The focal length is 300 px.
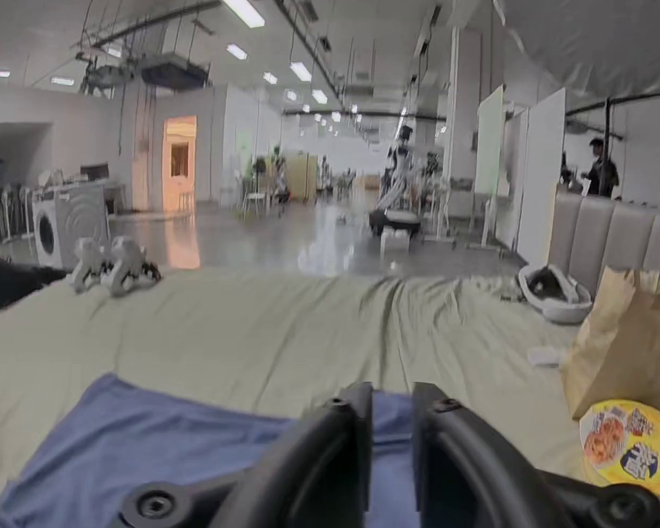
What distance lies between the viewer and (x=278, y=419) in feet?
1.386

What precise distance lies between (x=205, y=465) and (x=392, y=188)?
392.9cm

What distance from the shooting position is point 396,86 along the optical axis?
6.515 m

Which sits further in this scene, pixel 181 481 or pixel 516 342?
pixel 516 342

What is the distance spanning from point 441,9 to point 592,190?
461.1 centimetres

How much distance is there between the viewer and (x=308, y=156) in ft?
22.217

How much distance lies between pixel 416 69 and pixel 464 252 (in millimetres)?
5276

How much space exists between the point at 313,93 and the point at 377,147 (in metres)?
2.163

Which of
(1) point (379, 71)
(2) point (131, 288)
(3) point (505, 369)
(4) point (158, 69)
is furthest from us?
(1) point (379, 71)

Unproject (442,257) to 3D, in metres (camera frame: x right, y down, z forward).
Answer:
(1.216, -0.076, 3.162)

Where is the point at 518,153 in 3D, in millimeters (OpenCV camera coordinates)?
(2184, -1341, 2985)

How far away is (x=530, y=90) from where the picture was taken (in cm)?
494.4

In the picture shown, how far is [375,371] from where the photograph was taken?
0.541m

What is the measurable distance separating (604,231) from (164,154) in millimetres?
8015

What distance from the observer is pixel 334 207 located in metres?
6.303

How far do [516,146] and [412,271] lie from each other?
212.9 centimetres

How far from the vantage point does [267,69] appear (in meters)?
6.536

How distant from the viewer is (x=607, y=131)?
0.903 meters

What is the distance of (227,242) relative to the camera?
157.60 inches

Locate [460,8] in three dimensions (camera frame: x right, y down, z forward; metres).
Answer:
(1.626, -3.643, 3.032)

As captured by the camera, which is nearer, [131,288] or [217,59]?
[131,288]

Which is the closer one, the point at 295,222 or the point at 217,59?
the point at 295,222

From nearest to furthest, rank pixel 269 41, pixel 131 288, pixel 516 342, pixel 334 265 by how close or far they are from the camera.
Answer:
pixel 516 342
pixel 131 288
pixel 334 265
pixel 269 41
